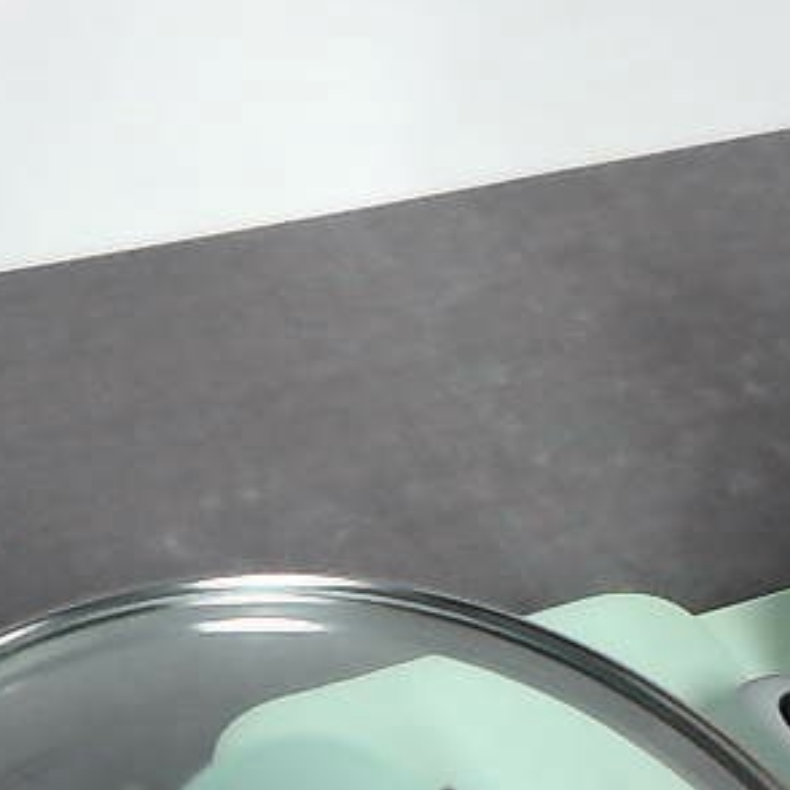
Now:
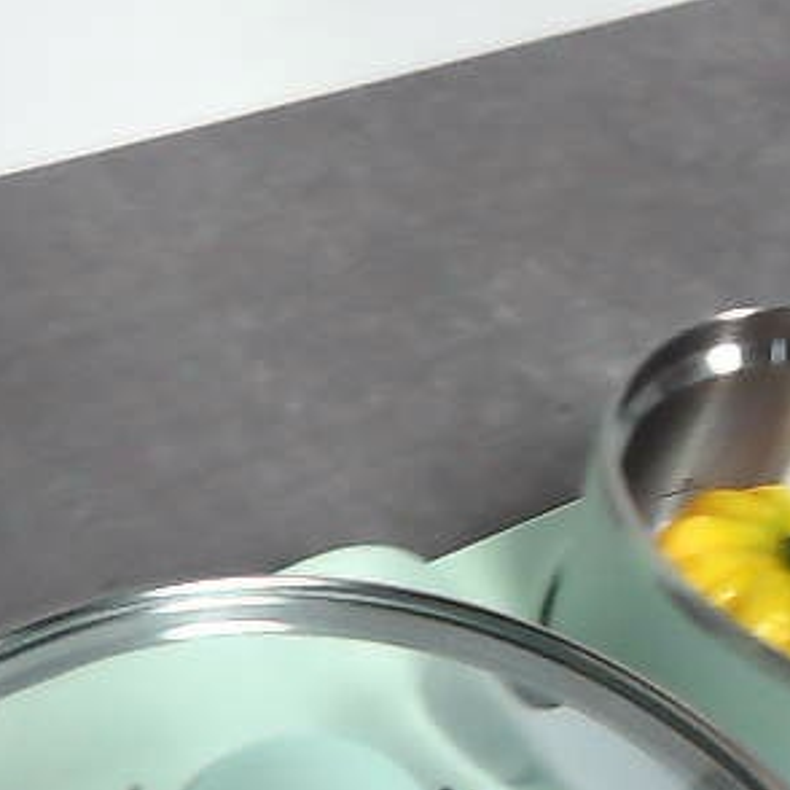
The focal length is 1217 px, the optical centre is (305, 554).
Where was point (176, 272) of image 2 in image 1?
[433, 325]
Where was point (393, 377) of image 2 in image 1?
[640, 441]
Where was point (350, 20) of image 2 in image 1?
[615, 99]
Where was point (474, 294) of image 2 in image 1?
[723, 368]
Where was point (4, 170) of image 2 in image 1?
[278, 219]
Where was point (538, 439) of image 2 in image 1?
[784, 513]
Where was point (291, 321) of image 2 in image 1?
[542, 379]
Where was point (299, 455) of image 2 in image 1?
[547, 506]
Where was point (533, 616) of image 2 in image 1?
out of view
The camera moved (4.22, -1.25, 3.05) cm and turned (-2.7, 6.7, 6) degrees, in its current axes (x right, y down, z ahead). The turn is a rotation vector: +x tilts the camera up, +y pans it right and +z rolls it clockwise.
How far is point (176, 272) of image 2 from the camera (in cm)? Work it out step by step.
Match in image 1: (433, 325)
Lens distortion: small
With the camera's turn undone = (433, 325) rotated by (2.7, -6.7, -6) degrees = (263, 261)
Shift in x = 263 - 176 = 87 px
Pixels from centre = 263 - 305 = -42 px
Depth = (focal length · move right - pixels from centre · move ahead) / shift = (1217 · 4.22 - (-42) · 3.05) / 87 = (5135.74 - (-128.1)) / 87 = 5263.84 / 87 = 60.5 cm
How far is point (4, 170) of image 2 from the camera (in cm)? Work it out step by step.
Match in image 1: (278, 219)
Lens distortion: small
With the camera's turn undone = (278, 219) rotated by (2.7, -6.7, -6) degrees = (94, 165)
Shift in x = 94 - 4 = 90 px
Pixels from centre = 94 - 305 = -211 px
Depth = (focal length · move right - pixels from centre · move ahead) / shift = (1217 · 4.22 - (-211) · 3.05) / 90 = (5135.74 - (-643.55)) / 90 = 5779.29 / 90 = 64.2 cm
